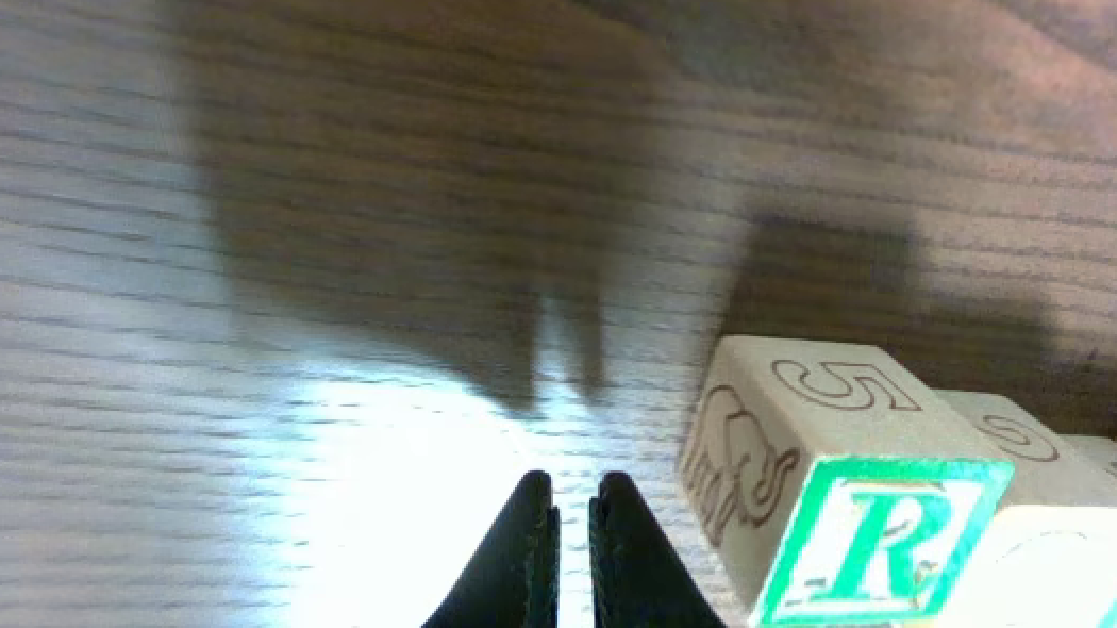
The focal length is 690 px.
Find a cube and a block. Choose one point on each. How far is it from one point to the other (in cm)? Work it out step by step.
Cube: pixel (1071, 524), depth ≈ 9.5 cm
Block: pixel (845, 480), depth ≈ 8.2 cm
Gap in the image plane ≈ 3.8 cm
Depth gap = 9.5 - 8.2 = 1.3 cm
Total distance = √(gap in the image plane² + depth gap²) = √(3.8² + 1.3²) = 4.0 cm
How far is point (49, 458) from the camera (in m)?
0.09
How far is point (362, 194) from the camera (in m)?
0.09
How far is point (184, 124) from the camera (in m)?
0.08
